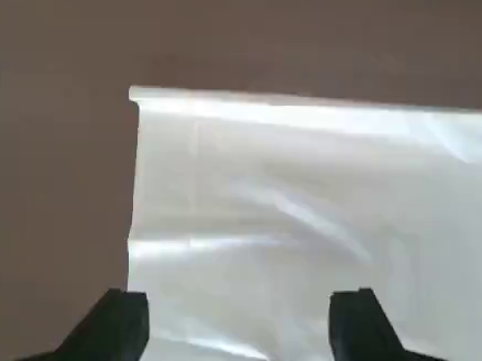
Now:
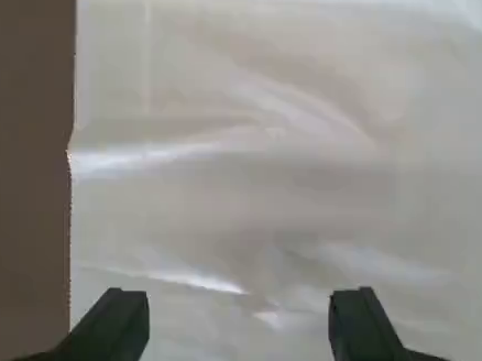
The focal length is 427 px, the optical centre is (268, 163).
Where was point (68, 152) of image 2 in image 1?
[128, 240]
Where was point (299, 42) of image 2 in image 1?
[315, 164]
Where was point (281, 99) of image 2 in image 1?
[299, 208]
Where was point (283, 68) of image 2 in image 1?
[302, 184]
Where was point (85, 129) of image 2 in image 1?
[142, 223]
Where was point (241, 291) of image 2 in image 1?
[264, 357]
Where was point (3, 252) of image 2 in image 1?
[72, 317]
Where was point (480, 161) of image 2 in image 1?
[458, 262]
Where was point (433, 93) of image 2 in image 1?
[420, 208]
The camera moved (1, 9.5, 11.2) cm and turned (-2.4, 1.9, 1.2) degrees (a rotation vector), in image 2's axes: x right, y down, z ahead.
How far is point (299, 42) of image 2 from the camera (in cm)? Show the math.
In image 1: (315, 164)
Lens distortion: small
With the camera's turn undone = (315, 164) rotated by (2.4, -1.9, -1.2) degrees = (301, 145)
Shift in y = 145 − 42 = 103 px
Pixels from centre = 145 − 163 = -18 px
Depth = (focal length × move down − pixels from centre × move ahead) / shift = (427 × 9.5 − (-18) × 11.2) / 103 = (4056.5 − (-201.6)) / 103 = 4258.1 / 103 = 41.3 cm
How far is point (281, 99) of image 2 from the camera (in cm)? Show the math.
In image 1: (299, 208)
Lens distortion: small
With the camera's turn undone = (299, 208) rotated by (2.4, -1.9, -1.2) degrees = (285, 189)
Shift in y = 189 − 99 = 90 px
Pixels from centre = 189 − 163 = 26 px
Depth = (focal length × move down − pixels from centre × move ahead) / shift = (427 × 9.5 − 26 × 11.2) / 90 = (4056.5 − 291.2) / 90 = 3765.3 / 90 = 41.8 cm
